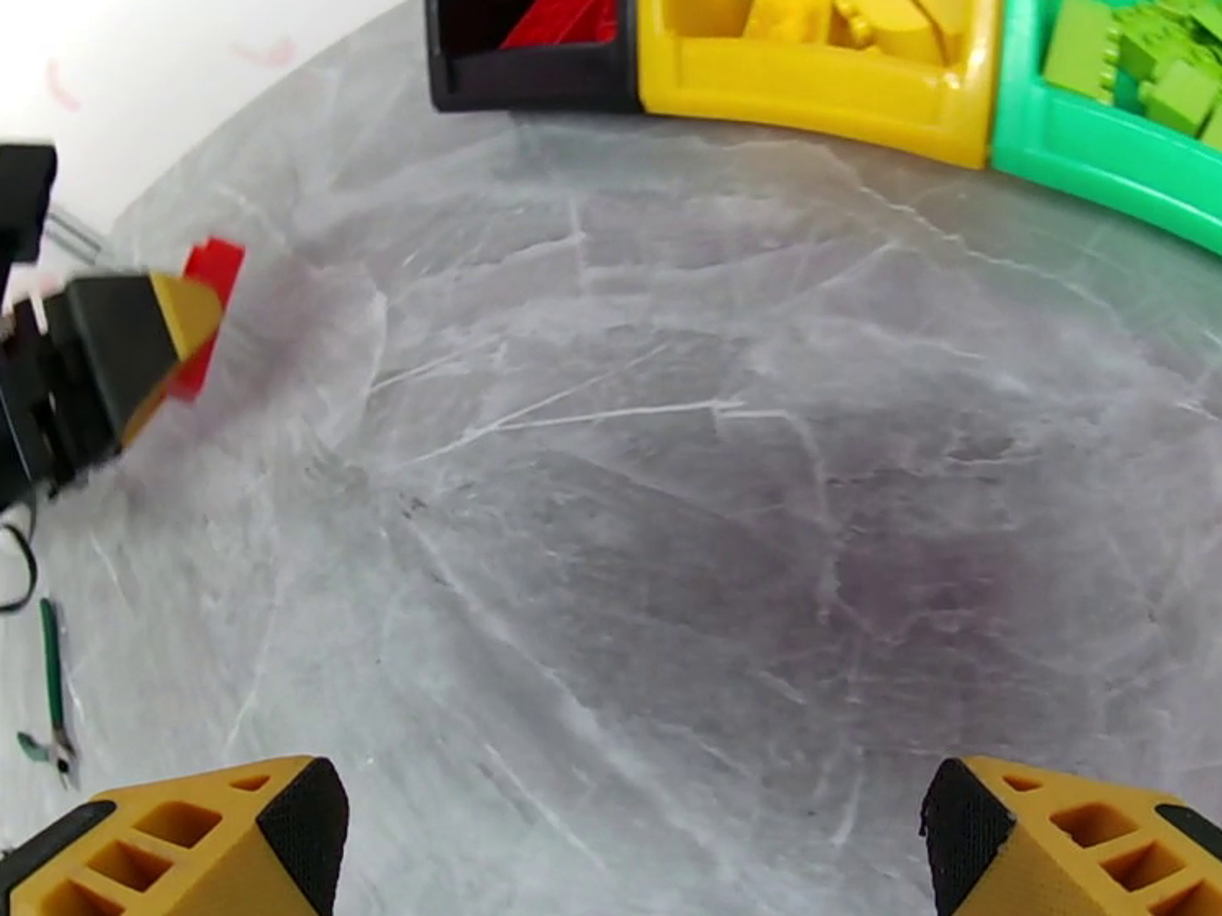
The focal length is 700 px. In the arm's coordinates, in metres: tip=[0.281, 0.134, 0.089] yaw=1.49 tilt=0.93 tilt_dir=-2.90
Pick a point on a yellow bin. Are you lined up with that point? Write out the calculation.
Yellow bin: at (823, 48)
Where the gripper would land if it went straight down: (769, 771)
Error right in the picture: about 0.048 m
Error up in the picture: about 0.195 m
Picture right, in the arm's axes = (cos(yaw), sin(yaw)) = (cos(1.49), sin(1.49)) = (0.081, 0.997)
Picture up, in the arm's axes = (-sin(yaw), cos(yaw)) = (-0.997, 0.081)
Move = error right * picture right + error up * picture up = 0.048 * (0.081, 0.997) + 0.195 * (-0.997, 0.081) = (-0.191, 0.064) m
Target = tip + move = (0.281, 0.134) + (-0.191, 0.064) = (0.090, 0.198) m
Length of the move = sqrt((-0.191)^2 + 0.064^2) = 0.201 m
Lined up (within 0.02 m)? 0.201 >= 0.02, so no
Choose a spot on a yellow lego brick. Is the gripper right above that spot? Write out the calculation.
Yellow lego brick: at (872, 0)
Where the gripper would land if it went straight down: (769, 771)
Error right in the picture: about 0.074 m
Error up in the picture: about 0.234 m
Picture right, in the arm's axes = (cos(yaw), sin(yaw)) = (cos(1.49), sin(1.49)) = (0.081, 0.997)
Picture up, in the arm's axes = (-sin(yaw), cos(yaw)) = (-0.997, 0.081)
Move = error right * picture right + error up * picture up = 0.074 * (0.081, 0.997) + 0.234 * (-0.997, 0.081) = (-0.227, 0.093) m
Target = tip + move = (0.281, 0.134) + (-0.227, 0.093) = (0.054, 0.227) m
Length of the move = sqrt((-0.227)^2 + 0.093^2) = 0.245 m
Lined up (within 0.02 m)? 0.245 >= 0.02, so no
